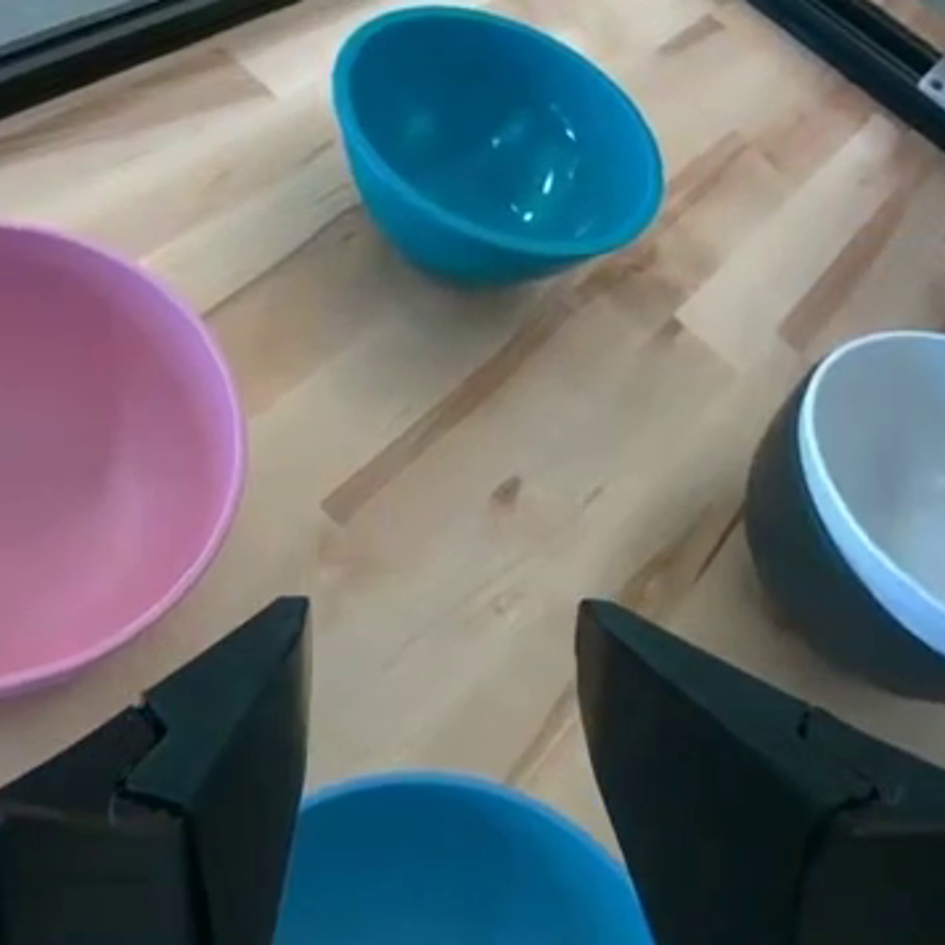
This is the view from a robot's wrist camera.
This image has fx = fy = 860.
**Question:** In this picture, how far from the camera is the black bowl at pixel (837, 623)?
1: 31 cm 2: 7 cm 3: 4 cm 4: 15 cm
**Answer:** 1

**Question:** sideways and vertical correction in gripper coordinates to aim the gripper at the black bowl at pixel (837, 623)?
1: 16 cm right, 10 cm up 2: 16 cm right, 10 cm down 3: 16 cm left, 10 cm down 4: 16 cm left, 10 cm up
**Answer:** 2

